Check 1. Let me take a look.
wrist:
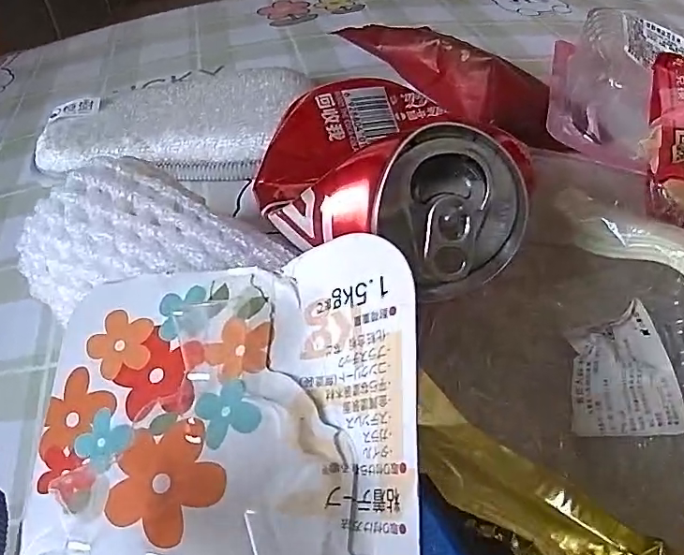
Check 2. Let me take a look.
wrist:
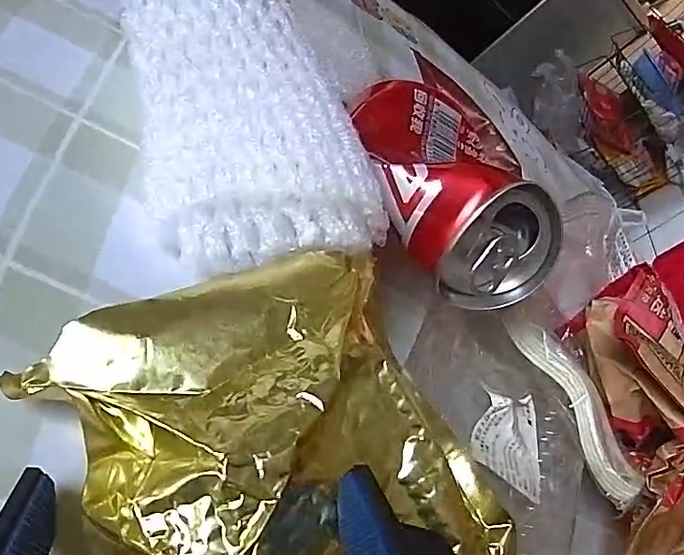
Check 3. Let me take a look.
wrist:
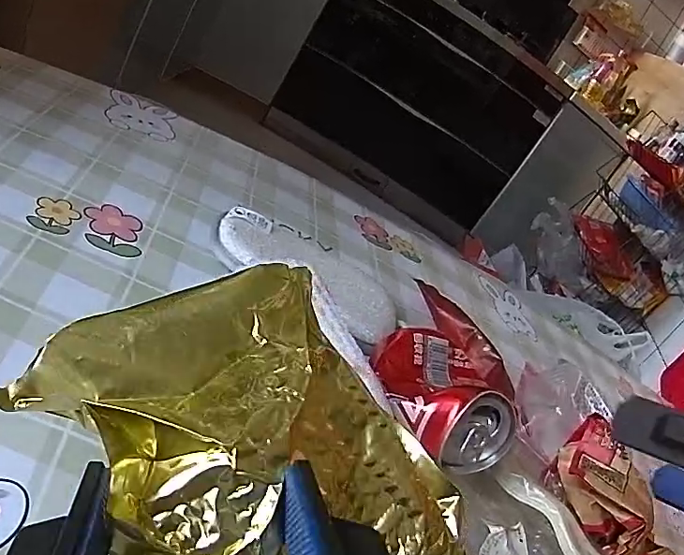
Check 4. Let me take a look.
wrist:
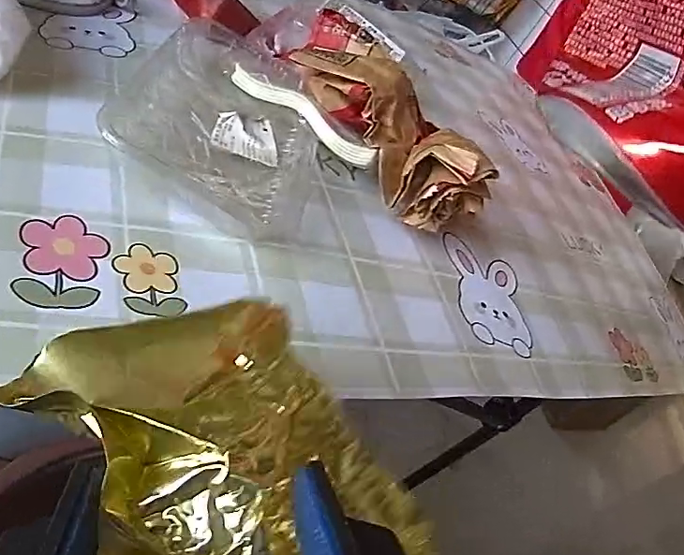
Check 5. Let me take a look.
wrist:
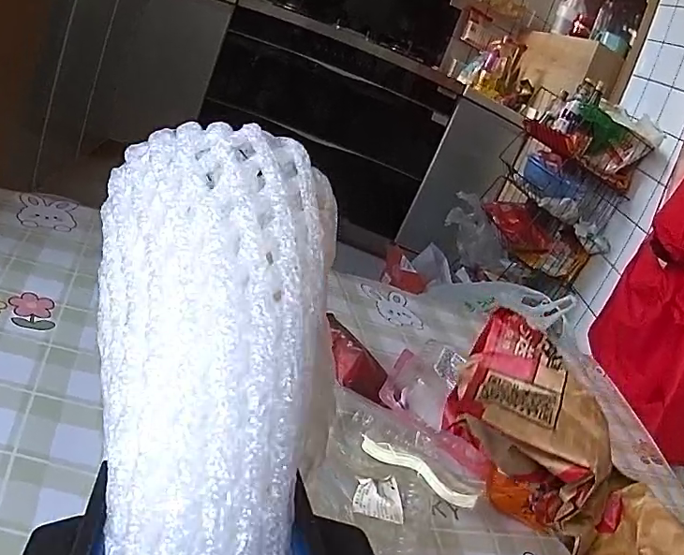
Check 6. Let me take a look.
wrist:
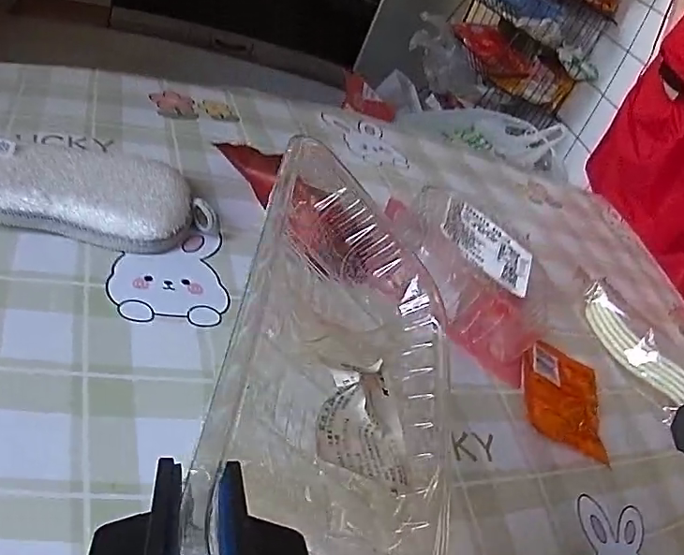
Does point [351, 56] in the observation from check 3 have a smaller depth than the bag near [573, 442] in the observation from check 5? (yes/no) no
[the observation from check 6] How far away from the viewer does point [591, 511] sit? 33.0 centimetres
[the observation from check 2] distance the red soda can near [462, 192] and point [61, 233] 12.4 centimetres
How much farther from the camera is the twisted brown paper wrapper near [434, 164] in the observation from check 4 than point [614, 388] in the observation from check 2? 7.4 centimetres
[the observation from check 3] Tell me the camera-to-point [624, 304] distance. 162.3 centimetres
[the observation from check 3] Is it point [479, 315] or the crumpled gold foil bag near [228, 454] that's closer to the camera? the crumpled gold foil bag near [228, 454]
